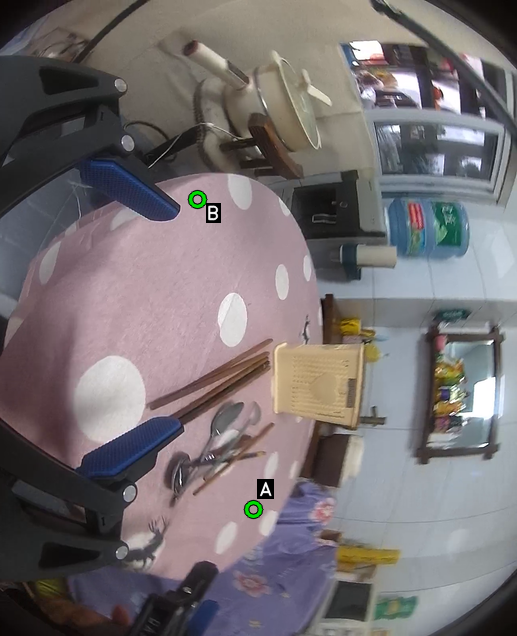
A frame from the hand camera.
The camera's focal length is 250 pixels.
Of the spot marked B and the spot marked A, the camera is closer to the spot marked B.
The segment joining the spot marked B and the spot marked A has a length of 53 cm.
